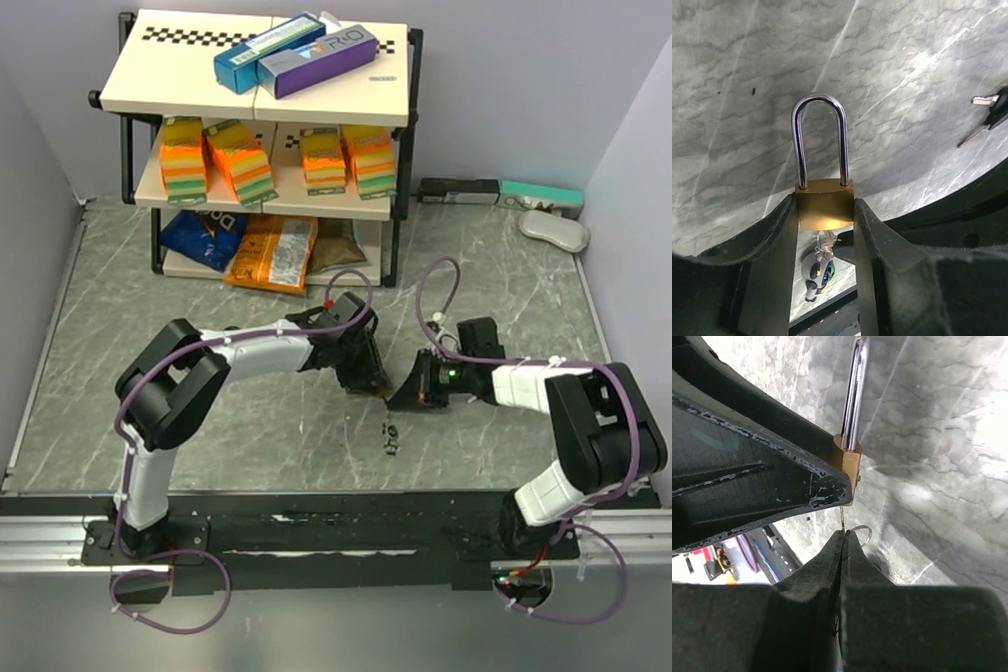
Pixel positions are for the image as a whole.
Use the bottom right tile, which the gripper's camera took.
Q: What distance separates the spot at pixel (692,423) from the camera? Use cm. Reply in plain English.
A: From the viewpoint of this photo, the spot at pixel (692,423) is 9.7 centimeters away.
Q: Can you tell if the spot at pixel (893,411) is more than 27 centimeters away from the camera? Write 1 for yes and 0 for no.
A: 0
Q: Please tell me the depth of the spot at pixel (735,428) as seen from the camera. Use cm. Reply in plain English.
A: The spot at pixel (735,428) sits 9.7 centimeters from the camera.
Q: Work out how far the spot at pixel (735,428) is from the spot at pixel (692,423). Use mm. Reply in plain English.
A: The actual distance between the spot at pixel (735,428) and the spot at pixel (692,423) is close to 15 millimeters.
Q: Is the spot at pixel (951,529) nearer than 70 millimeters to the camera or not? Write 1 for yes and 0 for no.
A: 0
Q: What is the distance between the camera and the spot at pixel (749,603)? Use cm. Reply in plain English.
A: The estimated depth of the spot at pixel (749,603) from the camera is 3.3 centimeters.
